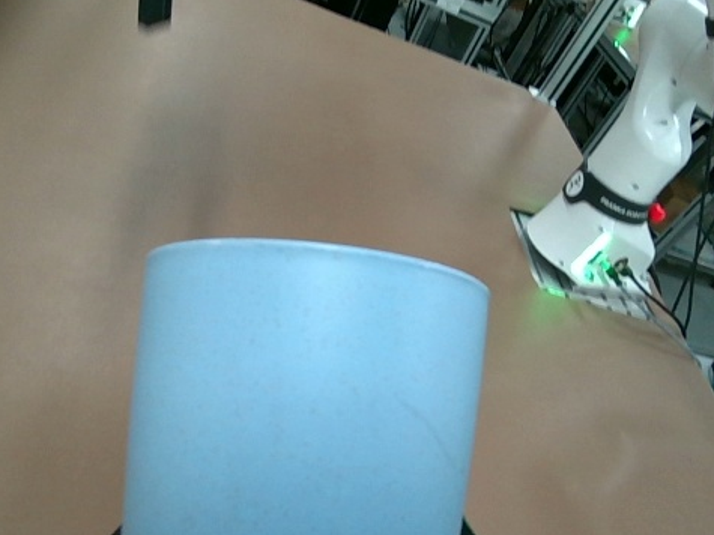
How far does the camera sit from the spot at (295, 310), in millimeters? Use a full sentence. Measured from the camera, the spot at (295, 310) is 102 millimeters away.
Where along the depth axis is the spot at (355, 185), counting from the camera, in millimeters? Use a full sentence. The spot at (355, 185) has a depth from the camera of 864 millimeters.
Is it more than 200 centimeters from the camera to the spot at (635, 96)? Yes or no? no
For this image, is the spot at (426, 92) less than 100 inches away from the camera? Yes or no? yes
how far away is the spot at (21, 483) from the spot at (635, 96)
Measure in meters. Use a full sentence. The estimated distance from the spot at (21, 483) to the spot at (635, 96) is 0.81 meters.
